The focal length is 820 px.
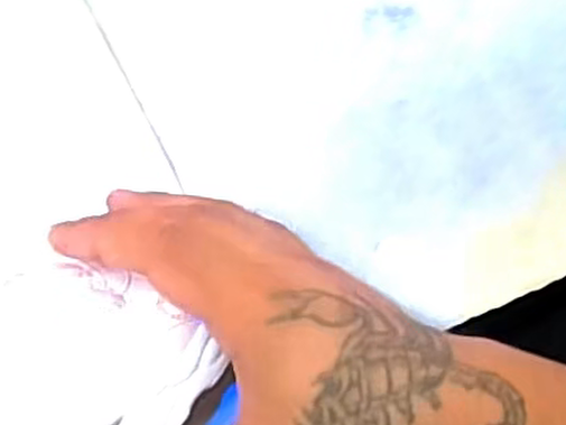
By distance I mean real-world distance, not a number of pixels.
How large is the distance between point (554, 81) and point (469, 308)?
115 mm

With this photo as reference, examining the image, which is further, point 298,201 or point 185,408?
point 298,201

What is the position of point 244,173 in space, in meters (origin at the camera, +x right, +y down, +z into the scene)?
(-0.018, -0.019, 0.403)

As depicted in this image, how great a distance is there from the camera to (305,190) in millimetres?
398

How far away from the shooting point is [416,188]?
1.264ft

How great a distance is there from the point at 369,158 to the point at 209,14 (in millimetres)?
106

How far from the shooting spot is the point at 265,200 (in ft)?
1.314

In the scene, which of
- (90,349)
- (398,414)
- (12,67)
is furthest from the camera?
(12,67)

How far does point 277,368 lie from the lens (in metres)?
0.283

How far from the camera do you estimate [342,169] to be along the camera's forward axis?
0.394 metres

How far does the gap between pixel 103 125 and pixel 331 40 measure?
119mm

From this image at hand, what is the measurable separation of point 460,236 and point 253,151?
0.354ft

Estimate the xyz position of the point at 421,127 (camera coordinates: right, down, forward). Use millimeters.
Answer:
(67, -41, 386)

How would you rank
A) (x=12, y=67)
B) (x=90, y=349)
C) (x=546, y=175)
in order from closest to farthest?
(x=90, y=349) → (x=546, y=175) → (x=12, y=67)

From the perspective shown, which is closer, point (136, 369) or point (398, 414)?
point (398, 414)

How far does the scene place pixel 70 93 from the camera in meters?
0.422

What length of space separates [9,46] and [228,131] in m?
0.116

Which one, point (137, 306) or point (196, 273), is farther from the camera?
point (137, 306)

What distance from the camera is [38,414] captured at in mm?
300

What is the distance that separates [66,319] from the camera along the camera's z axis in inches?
12.40

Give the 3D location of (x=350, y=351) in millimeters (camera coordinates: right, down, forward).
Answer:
(24, 48, 285)

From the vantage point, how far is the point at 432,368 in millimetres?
293
